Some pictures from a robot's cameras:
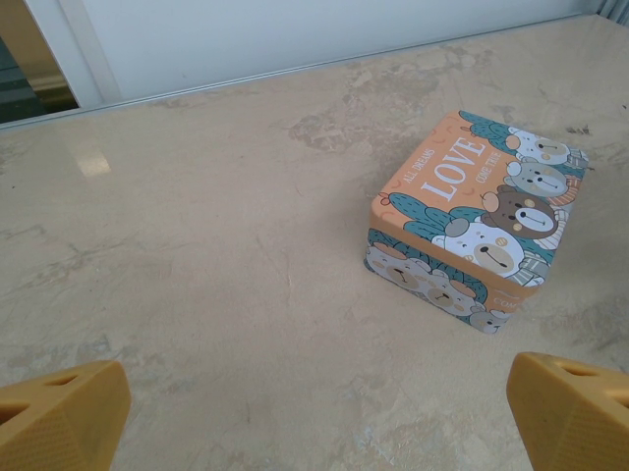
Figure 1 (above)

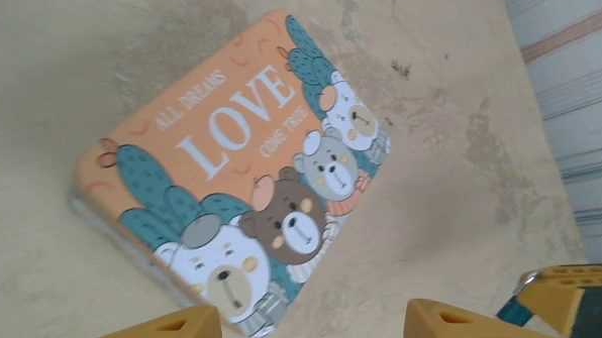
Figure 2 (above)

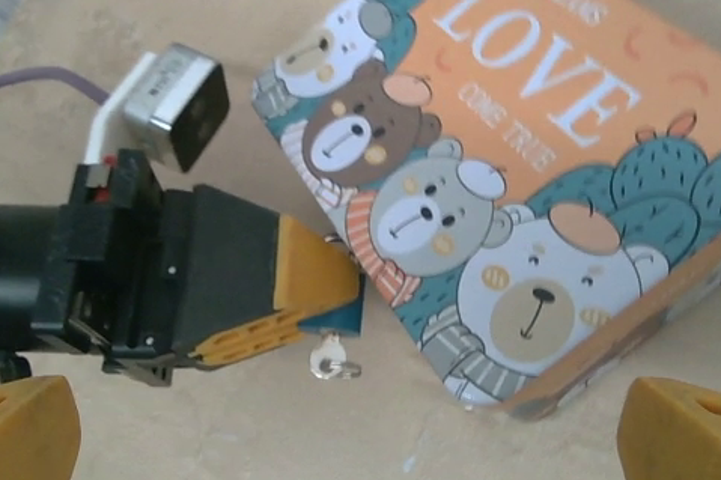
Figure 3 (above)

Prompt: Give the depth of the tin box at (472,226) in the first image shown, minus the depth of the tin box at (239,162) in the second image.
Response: 6.0 cm

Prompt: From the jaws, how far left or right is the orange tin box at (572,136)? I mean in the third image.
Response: right by 7.3 cm

